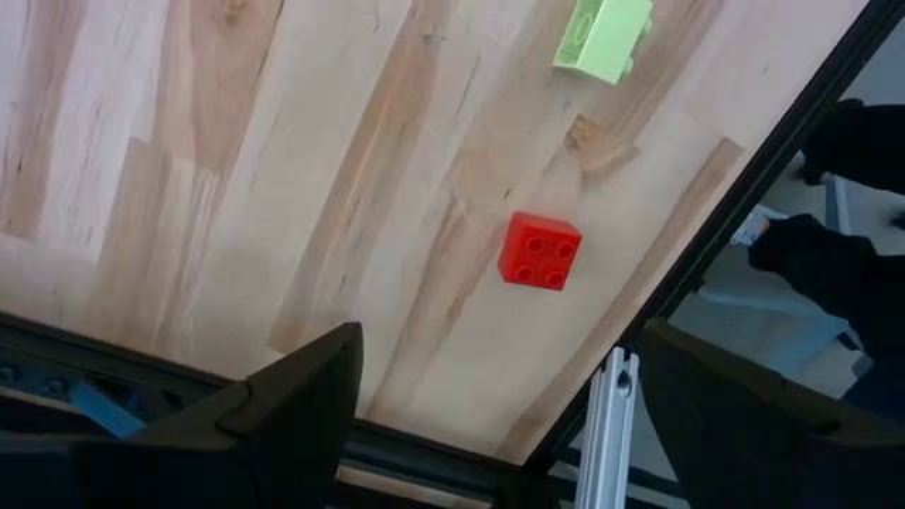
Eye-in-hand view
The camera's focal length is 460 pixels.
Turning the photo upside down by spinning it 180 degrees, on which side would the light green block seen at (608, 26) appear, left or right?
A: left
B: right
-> A
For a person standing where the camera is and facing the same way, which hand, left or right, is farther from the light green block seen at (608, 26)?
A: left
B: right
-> A
